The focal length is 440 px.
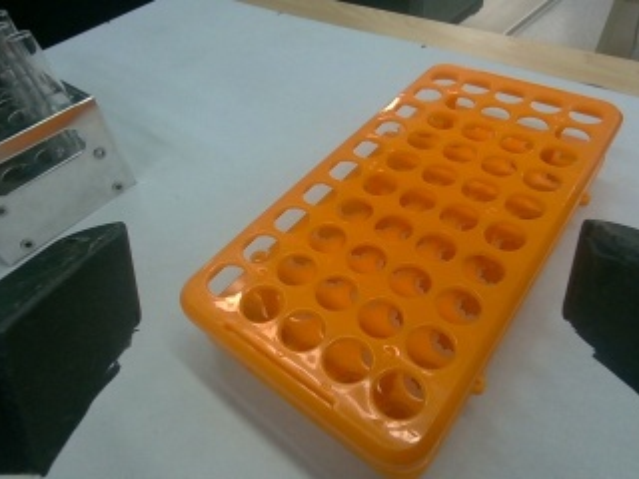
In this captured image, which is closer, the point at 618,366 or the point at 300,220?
the point at 618,366

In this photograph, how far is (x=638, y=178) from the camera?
28.0 centimetres

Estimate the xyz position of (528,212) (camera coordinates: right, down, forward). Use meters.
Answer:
(0.100, -0.013, 0.207)

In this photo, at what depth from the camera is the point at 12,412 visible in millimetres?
57

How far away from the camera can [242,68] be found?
439mm

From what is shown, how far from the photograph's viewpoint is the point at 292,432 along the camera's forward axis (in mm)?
195

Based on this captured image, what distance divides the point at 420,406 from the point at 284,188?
19.3 cm

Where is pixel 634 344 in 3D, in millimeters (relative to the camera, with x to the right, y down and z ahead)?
(50, 17, 68)

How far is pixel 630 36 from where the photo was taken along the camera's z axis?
1276 millimetres

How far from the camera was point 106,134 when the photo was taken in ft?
0.970

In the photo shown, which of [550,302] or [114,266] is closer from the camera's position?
[114,266]

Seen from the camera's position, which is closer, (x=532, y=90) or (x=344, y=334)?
(x=344, y=334)

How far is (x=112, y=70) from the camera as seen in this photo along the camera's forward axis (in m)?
0.466

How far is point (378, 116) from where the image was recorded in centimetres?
26.9

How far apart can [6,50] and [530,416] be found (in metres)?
0.346

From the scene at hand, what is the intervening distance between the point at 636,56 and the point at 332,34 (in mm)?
1296

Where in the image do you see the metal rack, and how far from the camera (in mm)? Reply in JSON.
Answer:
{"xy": [16, 178], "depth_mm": 269}

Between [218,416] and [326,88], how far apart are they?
11.72 inches
